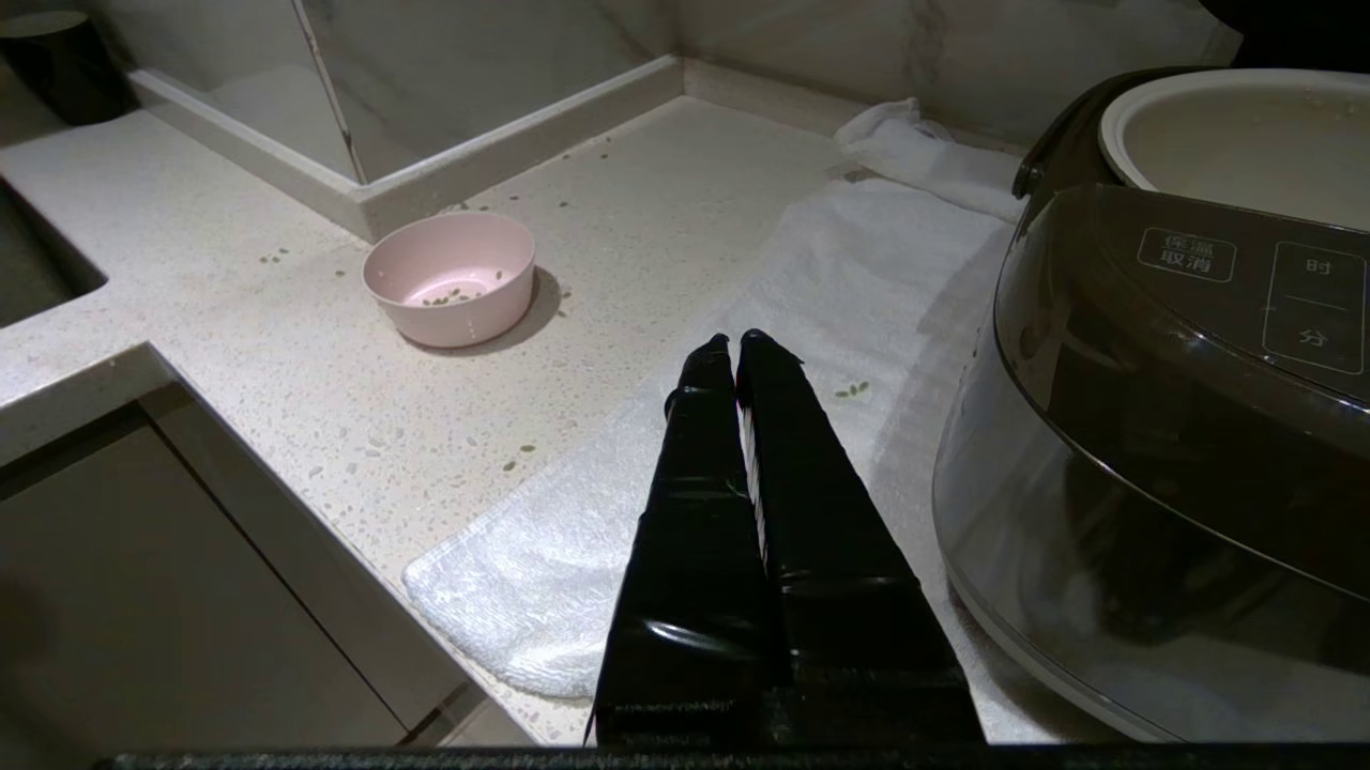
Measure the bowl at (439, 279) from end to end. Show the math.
Real size ≈ 12.0 cm
Edge pixels: (364, 279), (532, 279)
Size in the image = 532 − 364 = 168 px
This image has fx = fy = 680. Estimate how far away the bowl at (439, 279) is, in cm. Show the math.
Depth = focal length × real size / size in the image = 680 × 12.0 / 168 = 48.6 cm
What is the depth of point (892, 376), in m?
0.436
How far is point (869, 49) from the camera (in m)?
0.655
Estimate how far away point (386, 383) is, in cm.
45.6
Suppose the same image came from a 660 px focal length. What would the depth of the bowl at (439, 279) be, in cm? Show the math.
Depth = focal length × real size / size in the image = 660 × 12.0 / 168 = 47.1 cm
